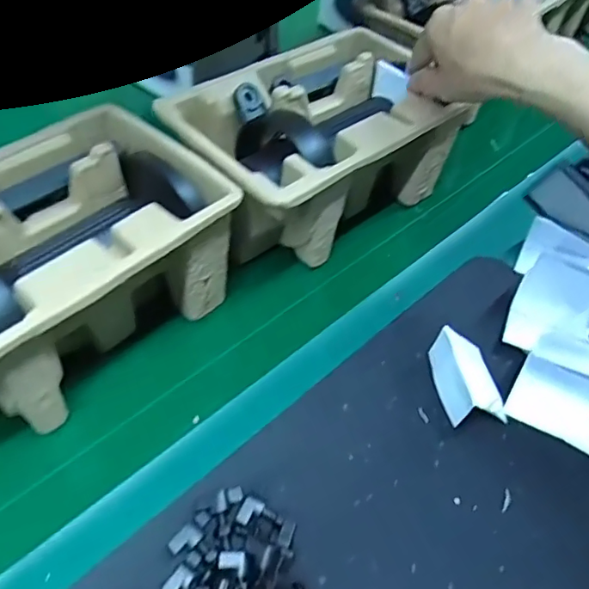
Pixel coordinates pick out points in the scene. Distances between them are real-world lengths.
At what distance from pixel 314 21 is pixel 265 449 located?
613mm

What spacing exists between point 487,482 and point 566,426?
7.0 cm

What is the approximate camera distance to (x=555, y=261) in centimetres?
40.8

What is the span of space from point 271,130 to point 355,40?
0.446ft

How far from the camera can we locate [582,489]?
33.9 centimetres

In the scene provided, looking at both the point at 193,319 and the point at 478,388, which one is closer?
the point at 478,388

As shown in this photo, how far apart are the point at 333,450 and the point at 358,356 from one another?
2.94 inches

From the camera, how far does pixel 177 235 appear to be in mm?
322

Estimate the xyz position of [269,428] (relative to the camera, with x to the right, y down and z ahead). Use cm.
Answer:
(-1.6, 8.4, 34.6)

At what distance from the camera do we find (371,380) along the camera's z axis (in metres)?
0.377

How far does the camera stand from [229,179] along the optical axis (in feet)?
1.183

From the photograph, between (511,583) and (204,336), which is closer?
(511,583)

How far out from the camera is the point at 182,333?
0.412 m

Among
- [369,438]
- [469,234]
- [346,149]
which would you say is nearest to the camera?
[369,438]

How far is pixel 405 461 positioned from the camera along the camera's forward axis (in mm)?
343

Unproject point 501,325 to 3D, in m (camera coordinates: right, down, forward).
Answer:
(0.155, 0.023, 0.411)

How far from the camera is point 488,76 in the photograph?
1.110 feet

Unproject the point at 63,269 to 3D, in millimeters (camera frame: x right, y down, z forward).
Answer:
(-124, -13, 297)

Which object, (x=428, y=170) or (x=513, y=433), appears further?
(x=428, y=170)

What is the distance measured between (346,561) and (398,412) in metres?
0.100

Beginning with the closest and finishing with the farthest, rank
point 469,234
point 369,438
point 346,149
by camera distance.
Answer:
1. point 369,438
2. point 346,149
3. point 469,234

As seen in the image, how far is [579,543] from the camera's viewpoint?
1.042 feet

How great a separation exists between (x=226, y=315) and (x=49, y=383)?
0.141 metres
